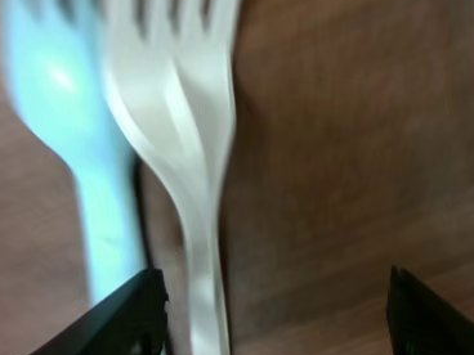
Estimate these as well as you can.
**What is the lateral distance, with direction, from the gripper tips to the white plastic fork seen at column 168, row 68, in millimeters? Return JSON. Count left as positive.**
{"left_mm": 20}

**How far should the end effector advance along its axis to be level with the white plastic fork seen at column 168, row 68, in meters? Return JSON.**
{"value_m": 0.007}

